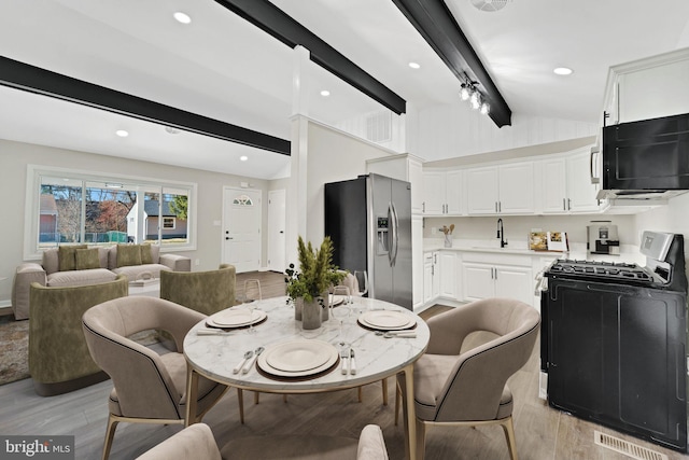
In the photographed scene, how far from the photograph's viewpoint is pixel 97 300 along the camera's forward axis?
2213 mm

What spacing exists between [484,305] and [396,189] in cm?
192

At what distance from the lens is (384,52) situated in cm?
322

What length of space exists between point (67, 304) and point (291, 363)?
6.90 feet

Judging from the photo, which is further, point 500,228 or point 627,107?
point 500,228

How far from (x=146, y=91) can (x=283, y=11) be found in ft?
8.47

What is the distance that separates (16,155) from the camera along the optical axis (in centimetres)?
455

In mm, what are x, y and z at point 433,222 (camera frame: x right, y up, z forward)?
(1545, 131, 5090)

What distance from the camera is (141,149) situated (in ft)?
18.3

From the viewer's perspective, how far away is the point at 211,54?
10.9 ft

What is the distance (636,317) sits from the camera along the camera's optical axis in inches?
67.0

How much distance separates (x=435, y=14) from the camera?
2104mm

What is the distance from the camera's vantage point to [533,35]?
81.4 inches

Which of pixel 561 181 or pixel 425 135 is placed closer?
pixel 561 181

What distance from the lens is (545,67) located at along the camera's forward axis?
2467mm

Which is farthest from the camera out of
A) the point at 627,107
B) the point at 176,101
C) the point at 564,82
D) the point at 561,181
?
the point at 176,101

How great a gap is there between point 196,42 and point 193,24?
0.31 meters

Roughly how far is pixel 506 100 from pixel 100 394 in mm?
5073

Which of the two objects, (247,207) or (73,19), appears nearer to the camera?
(73,19)

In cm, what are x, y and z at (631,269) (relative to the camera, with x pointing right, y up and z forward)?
(195, -27, 199)

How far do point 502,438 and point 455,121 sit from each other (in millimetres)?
4263

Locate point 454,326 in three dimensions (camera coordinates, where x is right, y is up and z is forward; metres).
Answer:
(0.65, -0.57, 1.72)

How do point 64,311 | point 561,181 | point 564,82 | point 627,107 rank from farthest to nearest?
point 561,181 → point 564,82 → point 64,311 → point 627,107
